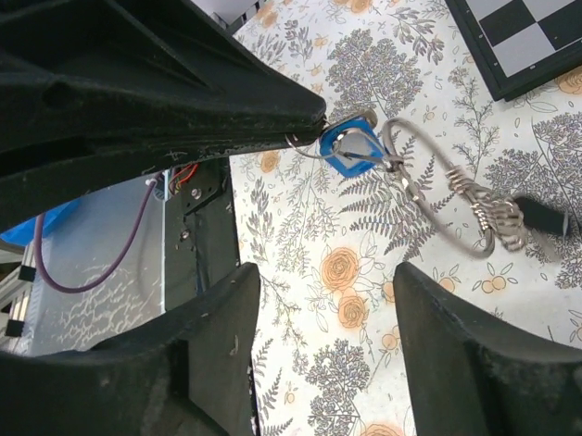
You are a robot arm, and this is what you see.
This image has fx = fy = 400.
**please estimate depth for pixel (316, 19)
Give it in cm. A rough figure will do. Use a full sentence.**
The camera is separated from pixel (316, 19) by 52 cm.

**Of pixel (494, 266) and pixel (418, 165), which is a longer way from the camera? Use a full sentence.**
Given pixel (494, 266) and pixel (418, 165), the farther one from the lens is pixel (418, 165).

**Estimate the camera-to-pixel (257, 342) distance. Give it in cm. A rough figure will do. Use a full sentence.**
The estimated depth of pixel (257, 342) from the camera is 38 cm.

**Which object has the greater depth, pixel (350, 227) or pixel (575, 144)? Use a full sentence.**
Of pixel (350, 227) and pixel (575, 144), the one farther from the camera is pixel (350, 227).

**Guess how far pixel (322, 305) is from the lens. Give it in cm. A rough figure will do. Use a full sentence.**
Pixel (322, 305) has a depth from the camera of 35 cm.

